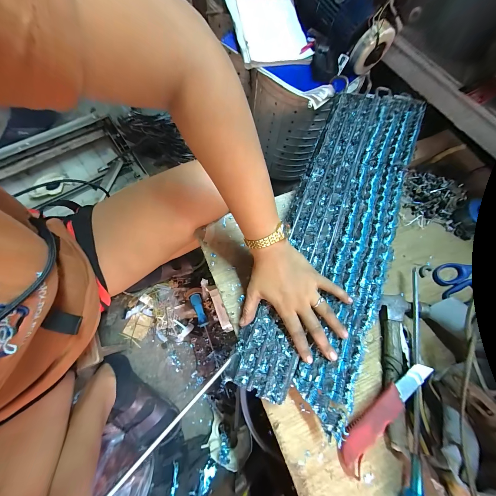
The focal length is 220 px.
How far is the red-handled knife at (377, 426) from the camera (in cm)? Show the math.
Opposite edges: (418, 363), (343, 471)
Physical span across the view ≈ 17.5 cm
Span in pixels = sqrt((418 - 343)^2 + (471 - 363)^2) = 131 px
Depth = focal length * physical span / span in pixels = 220 * 17.5 / 131 = 29.4 cm
